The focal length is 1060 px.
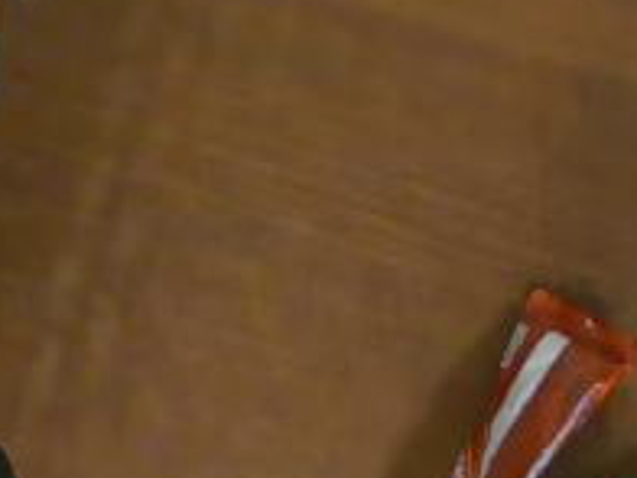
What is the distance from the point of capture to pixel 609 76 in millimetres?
451

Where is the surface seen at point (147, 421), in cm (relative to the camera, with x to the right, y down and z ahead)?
(-6.4, 7.1, 45.1)

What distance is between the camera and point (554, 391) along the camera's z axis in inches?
17.16

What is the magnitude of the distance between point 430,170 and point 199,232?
0.098 metres

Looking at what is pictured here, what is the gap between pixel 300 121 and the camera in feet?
1.505

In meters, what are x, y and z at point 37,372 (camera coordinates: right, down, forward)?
(-0.107, 0.051, 0.456)

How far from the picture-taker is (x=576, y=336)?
0.438m

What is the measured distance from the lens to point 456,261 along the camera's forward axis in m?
0.447

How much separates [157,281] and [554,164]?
0.560 ft

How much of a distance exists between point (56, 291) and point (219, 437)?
88mm

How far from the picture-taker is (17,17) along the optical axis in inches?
18.60

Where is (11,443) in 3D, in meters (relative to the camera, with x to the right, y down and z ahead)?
(-0.115, 0.078, 0.454)

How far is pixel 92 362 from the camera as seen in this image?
455 mm

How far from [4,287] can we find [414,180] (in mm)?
168

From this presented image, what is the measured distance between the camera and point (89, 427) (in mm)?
452

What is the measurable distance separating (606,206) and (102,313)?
21.1 centimetres

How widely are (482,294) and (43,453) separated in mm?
181

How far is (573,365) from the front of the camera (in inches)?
17.18
